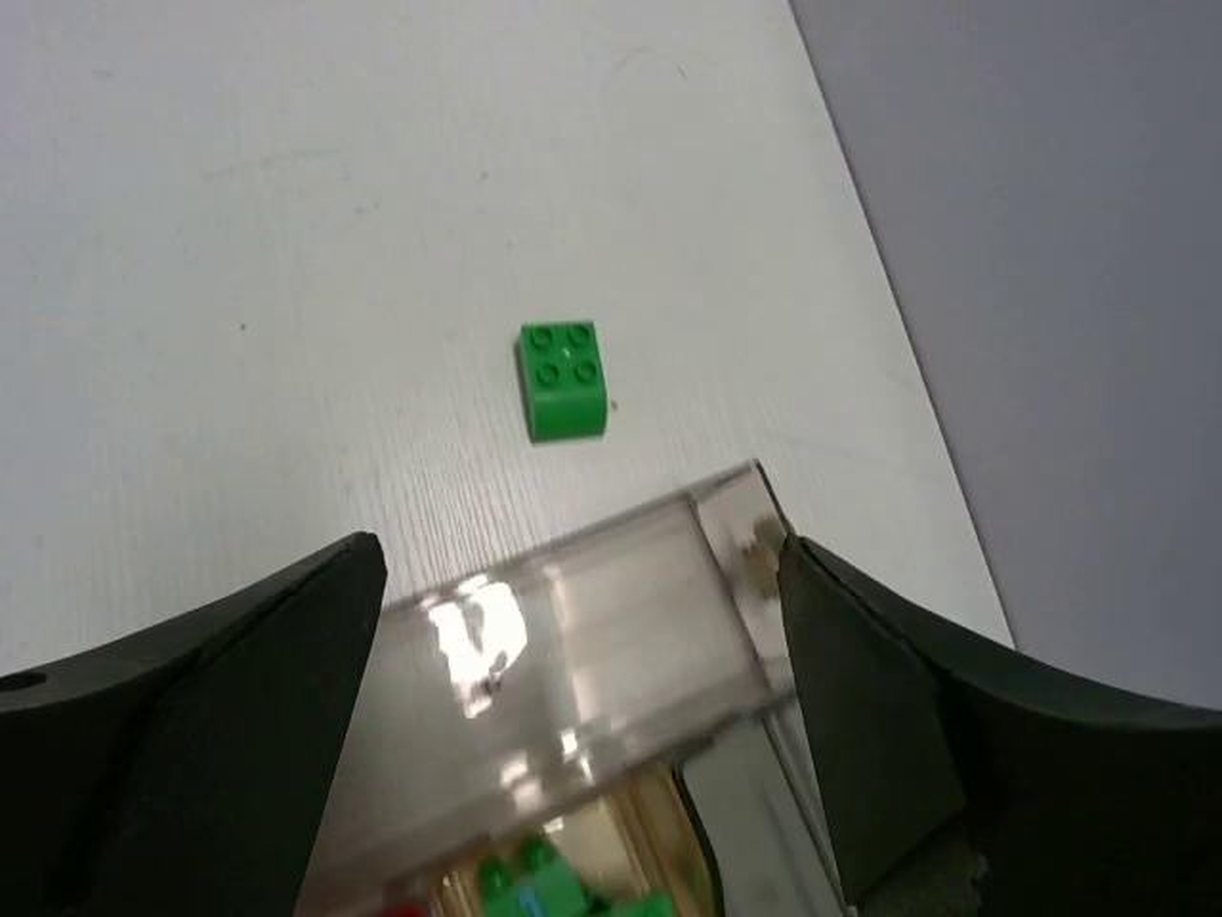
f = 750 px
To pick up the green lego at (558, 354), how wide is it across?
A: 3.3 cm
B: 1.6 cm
A
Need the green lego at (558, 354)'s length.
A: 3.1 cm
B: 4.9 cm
B
